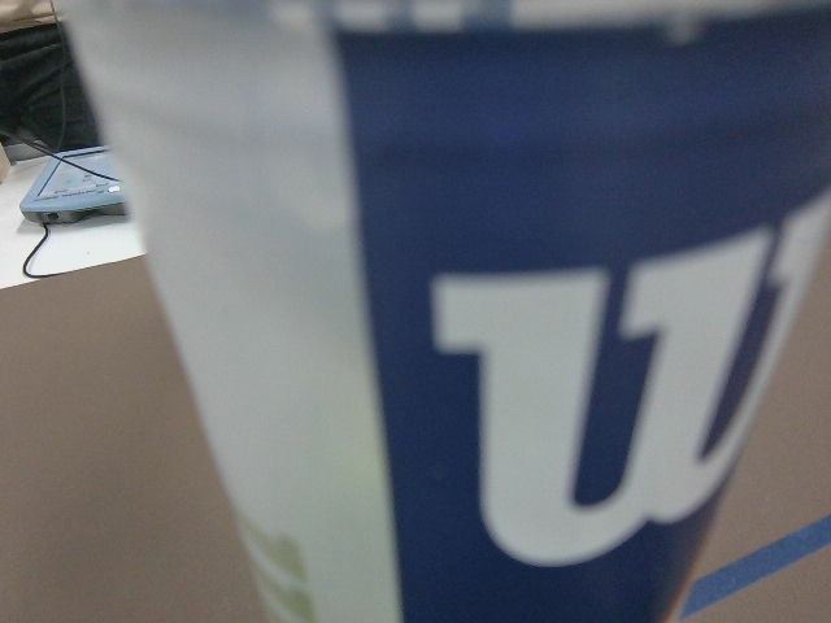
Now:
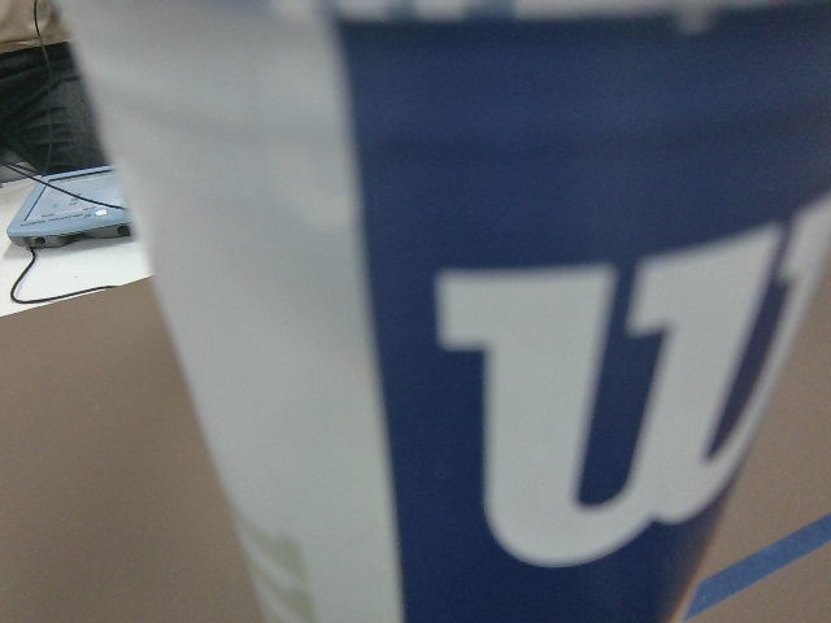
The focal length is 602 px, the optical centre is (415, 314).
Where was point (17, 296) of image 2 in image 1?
[29, 271]
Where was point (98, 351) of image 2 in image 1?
[107, 322]
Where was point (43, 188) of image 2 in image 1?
[57, 164]
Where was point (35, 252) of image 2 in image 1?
[48, 228]
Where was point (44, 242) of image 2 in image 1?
[57, 217]
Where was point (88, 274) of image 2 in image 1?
[100, 250]
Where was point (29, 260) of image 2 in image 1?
[41, 236]
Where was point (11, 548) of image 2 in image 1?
[15, 516]
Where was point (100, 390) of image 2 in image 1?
[108, 360]
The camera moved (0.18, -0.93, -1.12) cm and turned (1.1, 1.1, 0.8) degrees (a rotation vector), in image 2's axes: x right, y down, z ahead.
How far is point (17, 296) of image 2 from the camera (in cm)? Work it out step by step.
Match in image 1: (29, 271)
Lens distortion: small
Corrected for the turn = (29, 271) rotated by (-1.1, -1.1, -0.8) degrees = (12, 288)
Disparity in y = 288 - 296 = -8 px, too small to triangulate
Estimated depth ≈ 71.2 cm
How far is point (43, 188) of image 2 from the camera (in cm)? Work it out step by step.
Match in image 1: (57, 164)
Lens distortion: small
Corrected for the turn = (57, 164) rotated by (-1.1, -1.1, -0.8) degrees = (41, 180)
Disparity in y = 180 - 188 = -8 px, too small to triangulate
Estimated depth ≈ 91.7 cm
